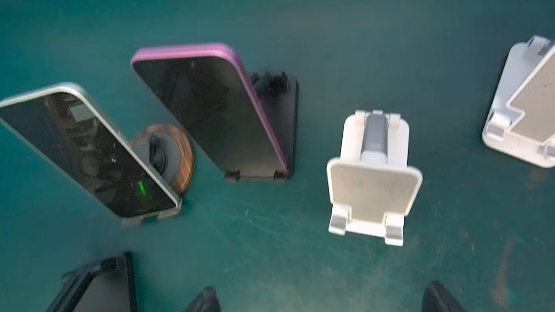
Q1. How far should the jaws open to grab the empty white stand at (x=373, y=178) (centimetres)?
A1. 6.6 cm.

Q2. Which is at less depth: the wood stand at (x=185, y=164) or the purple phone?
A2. The purple phone.

